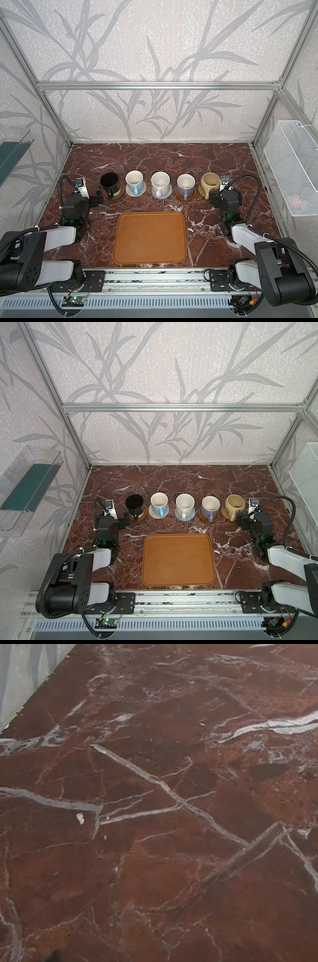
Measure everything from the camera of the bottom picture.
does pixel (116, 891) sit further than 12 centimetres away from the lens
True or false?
True.
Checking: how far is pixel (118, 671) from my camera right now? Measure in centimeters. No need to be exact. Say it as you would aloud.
Thirty-seven centimetres.
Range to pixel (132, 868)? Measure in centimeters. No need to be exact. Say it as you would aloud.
Twenty-four centimetres.
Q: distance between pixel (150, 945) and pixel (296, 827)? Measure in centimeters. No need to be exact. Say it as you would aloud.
Ten centimetres.
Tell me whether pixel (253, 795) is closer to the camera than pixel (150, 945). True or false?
False.
